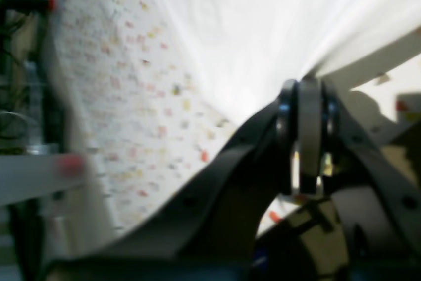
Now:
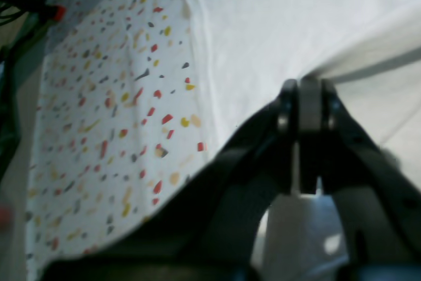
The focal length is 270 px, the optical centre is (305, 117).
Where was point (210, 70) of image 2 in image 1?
out of view
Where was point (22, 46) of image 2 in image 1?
[39, 42]
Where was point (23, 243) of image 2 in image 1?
[91, 169]
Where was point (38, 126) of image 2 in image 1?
[71, 91]
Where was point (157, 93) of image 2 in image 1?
[128, 24]
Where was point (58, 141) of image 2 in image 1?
[86, 94]
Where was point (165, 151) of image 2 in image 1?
[144, 62]
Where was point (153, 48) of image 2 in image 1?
out of view
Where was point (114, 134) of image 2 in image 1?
[114, 69]
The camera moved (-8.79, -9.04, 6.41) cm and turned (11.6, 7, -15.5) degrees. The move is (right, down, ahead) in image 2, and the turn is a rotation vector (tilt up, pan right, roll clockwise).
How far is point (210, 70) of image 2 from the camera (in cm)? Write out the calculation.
Match in image 1: out of view, so can't triangulate
Depth by eye ≈ 25.1 cm
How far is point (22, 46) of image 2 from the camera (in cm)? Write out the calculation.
Match in image 1: (39, 42)
Lens distortion: too large to triangulate
Depth by eye ≈ 54.7 cm
